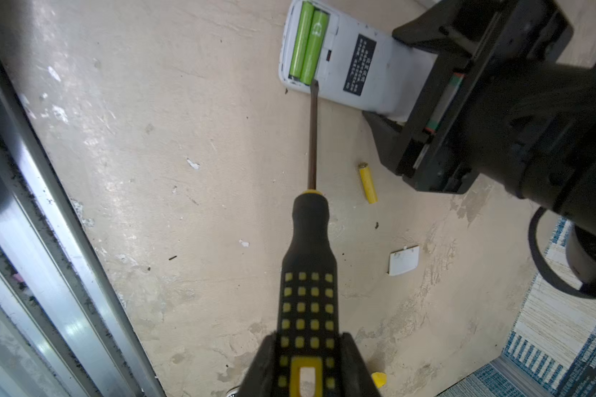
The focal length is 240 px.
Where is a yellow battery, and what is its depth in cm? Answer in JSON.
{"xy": [366, 179], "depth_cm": 24.8}
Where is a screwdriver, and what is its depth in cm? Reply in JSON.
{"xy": [306, 391], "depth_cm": 6.5}
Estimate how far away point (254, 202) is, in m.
0.220
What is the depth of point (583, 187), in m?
0.094
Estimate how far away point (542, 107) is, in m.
0.103
